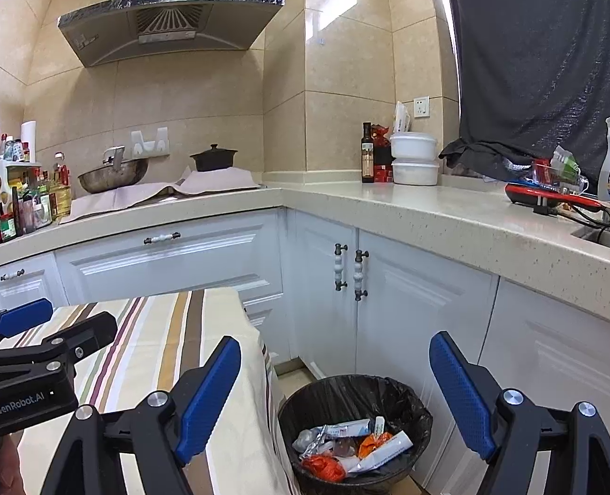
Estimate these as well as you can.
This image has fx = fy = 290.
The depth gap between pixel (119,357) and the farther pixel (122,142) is 75 cm.
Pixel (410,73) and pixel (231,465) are 135 cm apart.
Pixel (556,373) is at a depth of 24 cm.
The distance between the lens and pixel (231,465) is 20 cm.
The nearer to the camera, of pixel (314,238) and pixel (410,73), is pixel (314,238).
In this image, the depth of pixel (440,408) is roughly 45 cm.
